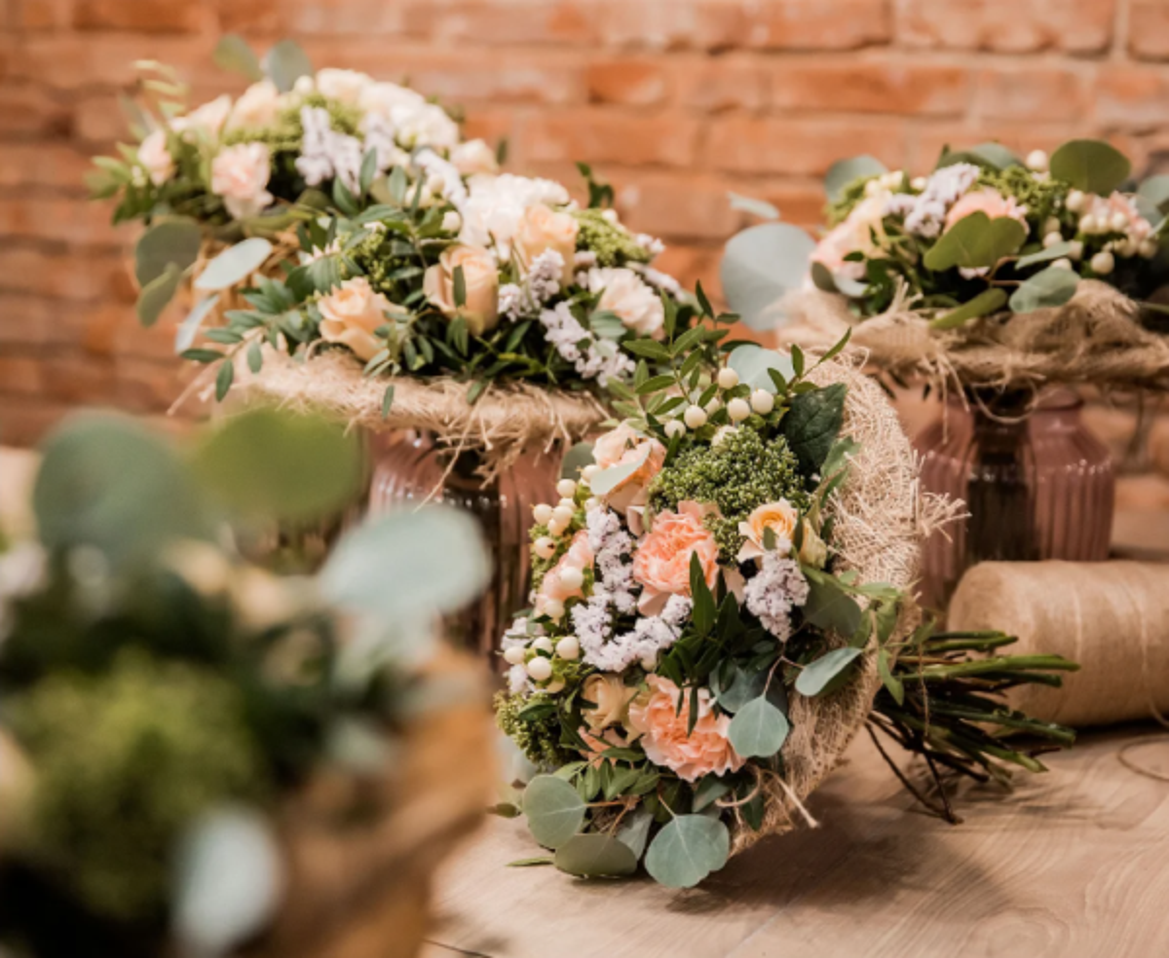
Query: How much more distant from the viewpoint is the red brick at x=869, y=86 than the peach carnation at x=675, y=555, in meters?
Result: approximately 0.93 m
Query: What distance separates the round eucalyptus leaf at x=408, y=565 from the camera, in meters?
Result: approximately 0.73 m
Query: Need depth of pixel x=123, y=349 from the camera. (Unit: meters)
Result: approximately 2.78 m
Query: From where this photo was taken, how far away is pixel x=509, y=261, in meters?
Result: approximately 1.33 m
